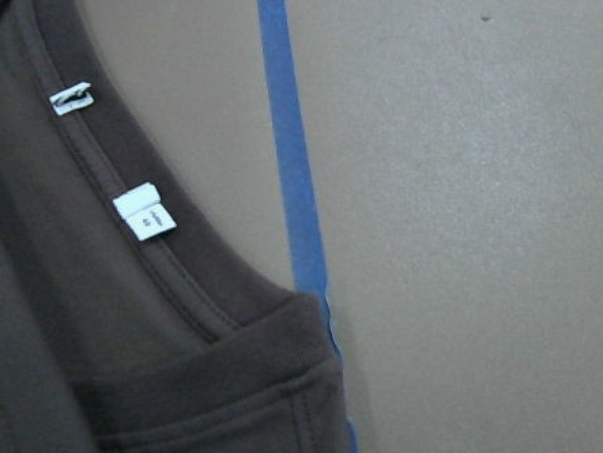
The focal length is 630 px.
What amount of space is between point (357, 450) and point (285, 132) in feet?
0.334

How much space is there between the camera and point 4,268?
0.191 m

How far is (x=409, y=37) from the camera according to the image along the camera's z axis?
22.2cm

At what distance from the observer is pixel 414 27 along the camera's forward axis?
223mm

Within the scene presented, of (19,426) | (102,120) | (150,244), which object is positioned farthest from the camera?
(102,120)

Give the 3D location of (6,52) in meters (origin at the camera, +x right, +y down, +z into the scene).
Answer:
(-0.109, -0.064, 0.229)

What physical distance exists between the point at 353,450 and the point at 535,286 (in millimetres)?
69

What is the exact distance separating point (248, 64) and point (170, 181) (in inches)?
2.07

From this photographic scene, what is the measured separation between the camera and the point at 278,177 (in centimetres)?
20.2

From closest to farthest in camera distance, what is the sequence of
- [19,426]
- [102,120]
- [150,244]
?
[19,426]
[150,244]
[102,120]

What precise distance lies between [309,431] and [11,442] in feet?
0.260

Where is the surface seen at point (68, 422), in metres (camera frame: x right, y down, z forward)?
(-0.062, 0.052, 0.168)

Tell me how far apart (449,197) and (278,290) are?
0.060m

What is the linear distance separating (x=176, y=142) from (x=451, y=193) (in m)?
0.091

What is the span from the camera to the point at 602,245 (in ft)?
0.606

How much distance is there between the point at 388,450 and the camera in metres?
0.165

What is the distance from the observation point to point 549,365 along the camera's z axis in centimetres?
17.2

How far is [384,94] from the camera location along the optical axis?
21.2 centimetres

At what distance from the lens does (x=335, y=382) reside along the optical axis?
17.2cm

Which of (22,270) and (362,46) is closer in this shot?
(22,270)

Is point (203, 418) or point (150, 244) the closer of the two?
point (203, 418)

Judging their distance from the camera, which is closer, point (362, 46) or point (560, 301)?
point (560, 301)

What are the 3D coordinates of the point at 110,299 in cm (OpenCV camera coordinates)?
(-5.7, 2.2, 18.7)
